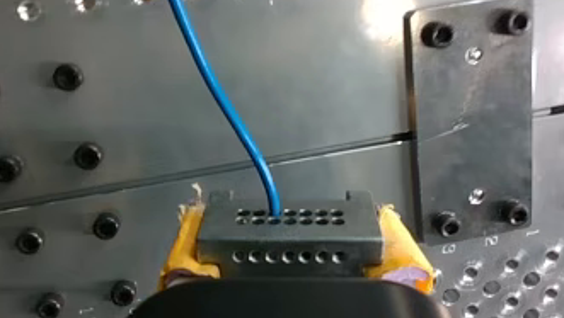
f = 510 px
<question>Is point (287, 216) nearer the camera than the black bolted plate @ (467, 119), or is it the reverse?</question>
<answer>point (287, 216)</answer>
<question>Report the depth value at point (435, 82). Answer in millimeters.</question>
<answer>205 mm</answer>
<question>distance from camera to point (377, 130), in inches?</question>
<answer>8.4 in</answer>
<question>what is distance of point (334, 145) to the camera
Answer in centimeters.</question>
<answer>21.2 cm</answer>
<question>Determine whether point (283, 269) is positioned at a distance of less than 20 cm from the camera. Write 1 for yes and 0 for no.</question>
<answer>1</answer>
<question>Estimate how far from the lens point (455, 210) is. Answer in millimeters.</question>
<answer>223 mm</answer>
